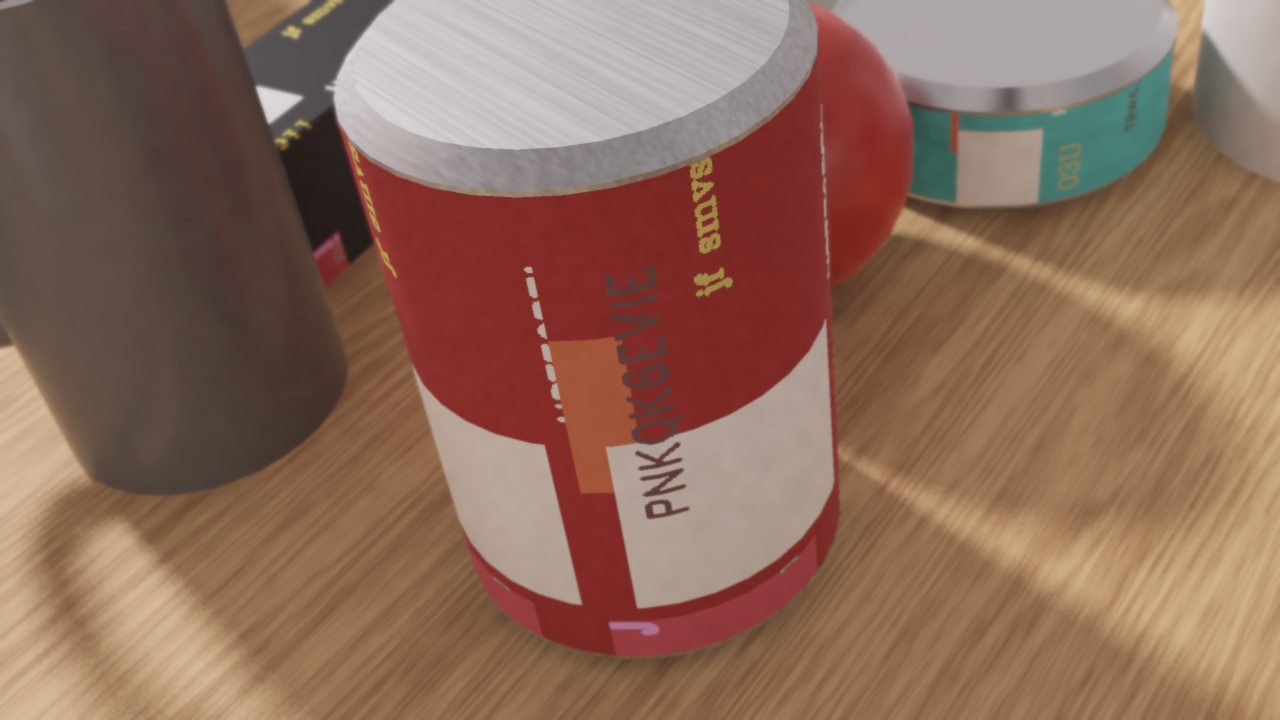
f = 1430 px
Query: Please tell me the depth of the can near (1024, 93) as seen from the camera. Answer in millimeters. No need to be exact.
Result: around 326 mm
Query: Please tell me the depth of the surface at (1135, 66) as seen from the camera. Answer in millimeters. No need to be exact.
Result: around 331 mm
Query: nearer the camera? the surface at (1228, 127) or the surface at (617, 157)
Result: the surface at (617, 157)
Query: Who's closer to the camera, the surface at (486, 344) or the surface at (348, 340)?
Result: the surface at (486, 344)
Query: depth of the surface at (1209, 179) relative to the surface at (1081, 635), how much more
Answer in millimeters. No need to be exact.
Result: around 95 mm
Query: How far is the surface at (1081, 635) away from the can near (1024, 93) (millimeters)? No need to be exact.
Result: around 132 mm
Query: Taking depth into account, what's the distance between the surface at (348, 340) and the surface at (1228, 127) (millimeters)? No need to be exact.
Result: around 221 mm
